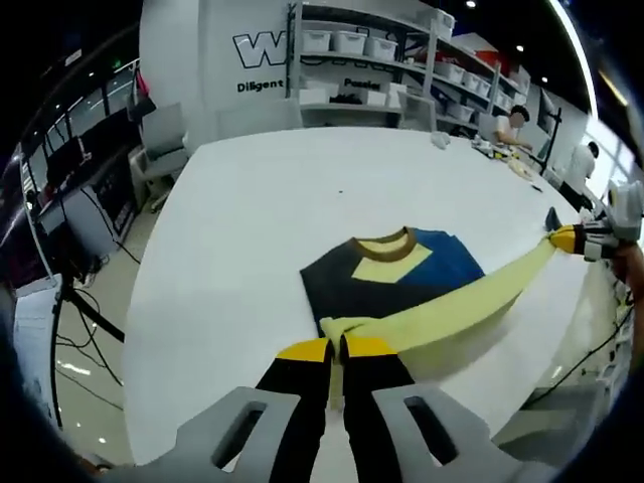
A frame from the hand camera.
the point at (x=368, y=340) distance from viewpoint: 0.095 m
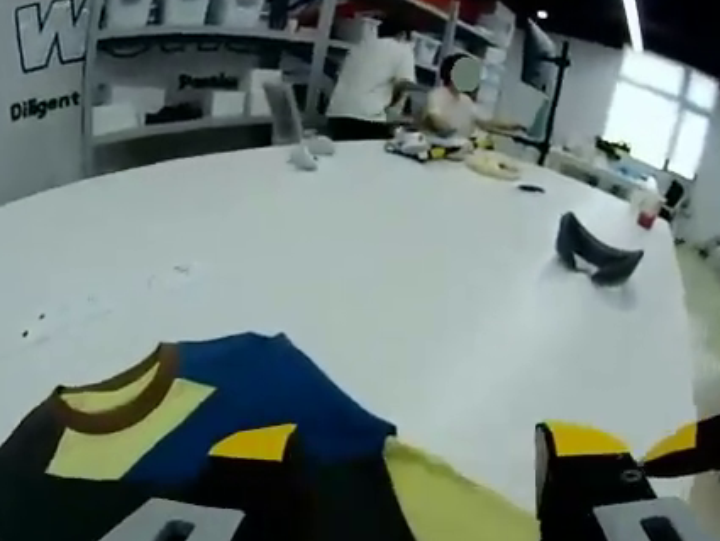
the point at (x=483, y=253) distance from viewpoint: 0.565 m
